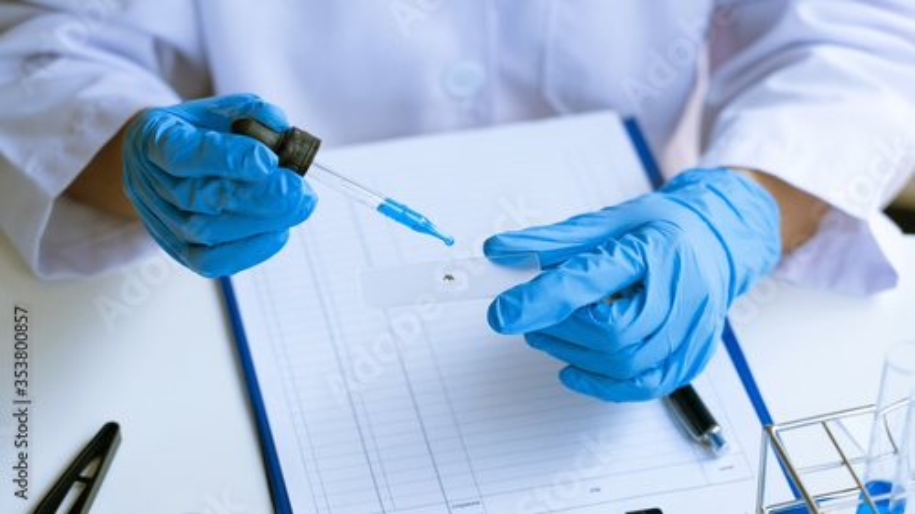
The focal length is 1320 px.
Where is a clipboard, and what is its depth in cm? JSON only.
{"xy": [258, 399], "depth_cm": 61.9}
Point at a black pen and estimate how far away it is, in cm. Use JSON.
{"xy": [698, 417], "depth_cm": 60.9}
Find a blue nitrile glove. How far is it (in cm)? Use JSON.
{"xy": [652, 278], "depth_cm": 59.5}
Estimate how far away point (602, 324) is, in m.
0.58
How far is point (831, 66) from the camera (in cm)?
74.9
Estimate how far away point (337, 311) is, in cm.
65.6
